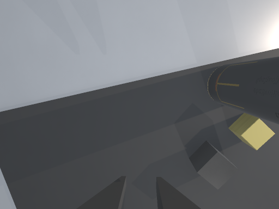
Query: How far is the spot at pixel column 183, row 97 away from the spot at pixel column 102, row 40 (cm)? Reply in plain English.
Result: The distance from the spot at pixel column 183, row 97 to the spot at pixel column 102, row 40 is 13.1 cm.
Query: From where the camera sits, does the cube at column 251, row 131 lie nearer than the can at column 248, row 87? (Y/N)
Result: N
Query: I'd like to know which is nearer the camera: the spot at pixel column 36, row 184 or the spot at pixel column 102, row 40. Reply in plain English.
Result: Comparing the spot at pixel column 36, row 184 with the spot at pixel column 102, row 40, the nearer to the camera is the spot at pixel column 102, row 40.
Query: Can you estimate how far the can at column 248, row 87 is from the cube at column 251, row 131 (cm)? Reply in plain English.
Result: The straight-line distance between the cube at column 251, row 131 and the can at column 248, row 87 is 9.2 cm.
Query: What distance separates the spot at pixel column 140, row 154 from the camera (cm)? Reply in plain English.
Result: The estimated depth of the spot at pixel column 140, row 154 from the camera is 23.3 cm.
Query: Of the spot at pixel column 251, row 52 and the spot at pixel column 98, row 183, which is a longer way from the camera? Reply in plain English.
Result: Depth comparison of the spot at pixel column 251, row 52 and the spot at pixel column 98, row 183: the farther is the spot at pixel column 98, row 183.
Query: Is the spot at pixel column 183, row 97 more distant from the camera than 10 cm? (Y/N)
Result: Y
